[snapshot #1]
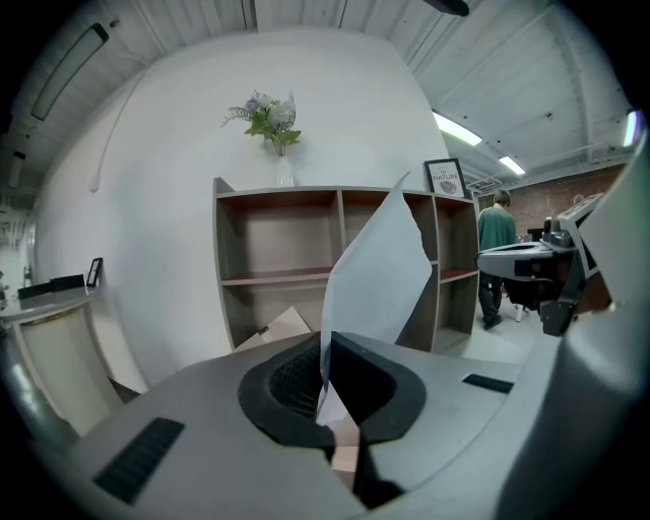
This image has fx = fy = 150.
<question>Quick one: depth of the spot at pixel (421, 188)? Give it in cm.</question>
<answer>Around 58.5 cm.</answer>
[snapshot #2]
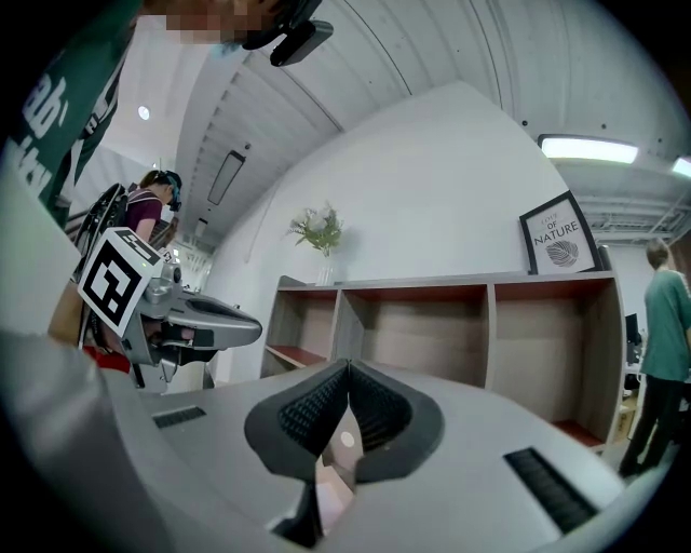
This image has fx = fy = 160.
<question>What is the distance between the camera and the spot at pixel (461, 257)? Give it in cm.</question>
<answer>Around 43.7 cm.</answer>
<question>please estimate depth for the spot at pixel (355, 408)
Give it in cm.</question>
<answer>Roughly 9.2 cm.</answer>
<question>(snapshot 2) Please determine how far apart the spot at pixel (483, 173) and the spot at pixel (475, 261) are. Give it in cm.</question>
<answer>Close to 38.6 cm.</answer>
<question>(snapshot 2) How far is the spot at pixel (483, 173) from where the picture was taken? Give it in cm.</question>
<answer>Roughly 45.4 cm.</answer>
